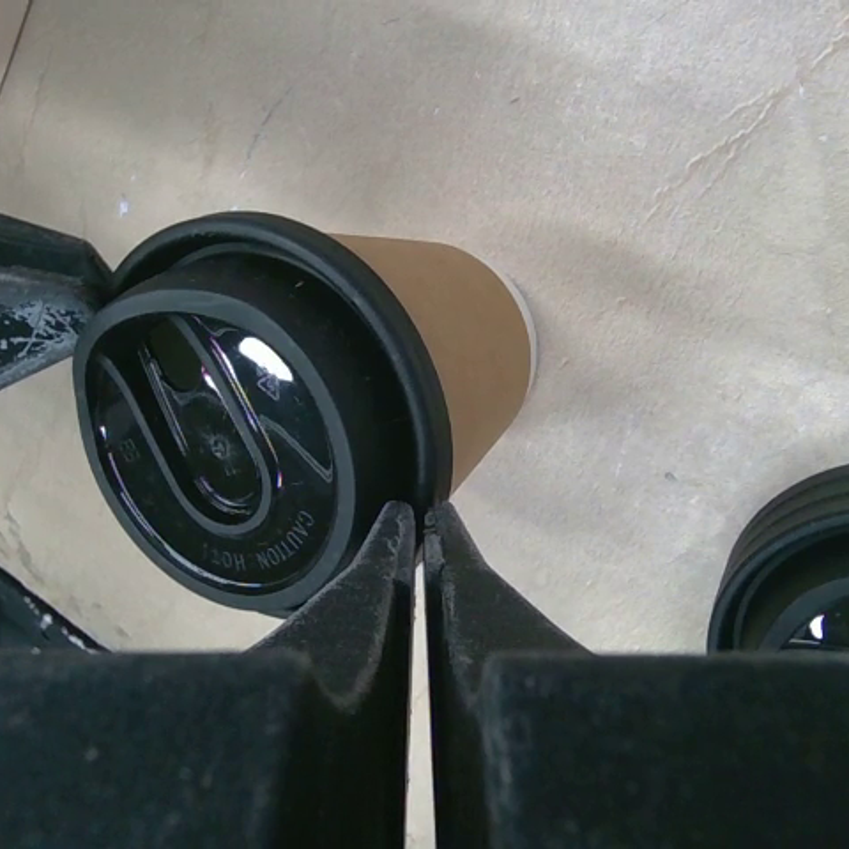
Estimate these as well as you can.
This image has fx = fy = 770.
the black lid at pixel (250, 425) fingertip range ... 3.7 centimeters
